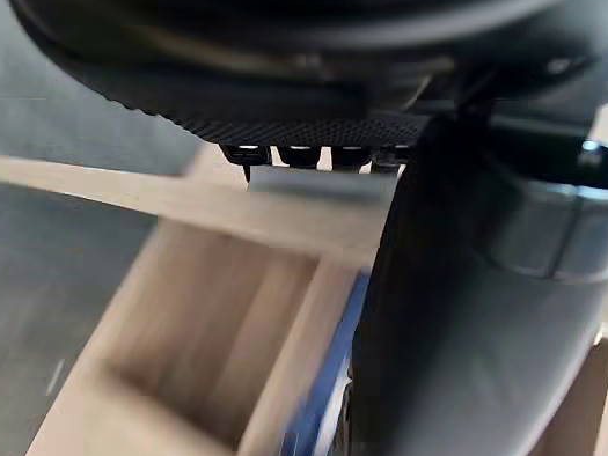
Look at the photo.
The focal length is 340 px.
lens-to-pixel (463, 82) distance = 0.047 metres
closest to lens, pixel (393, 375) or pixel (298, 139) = Pixel (393, 375)
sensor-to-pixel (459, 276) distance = 0.046 metres
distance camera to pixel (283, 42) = 0.044 metres
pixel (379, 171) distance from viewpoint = 0.110 metres
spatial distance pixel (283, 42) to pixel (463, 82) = 0.025 metres
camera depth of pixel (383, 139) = 0.072 metres
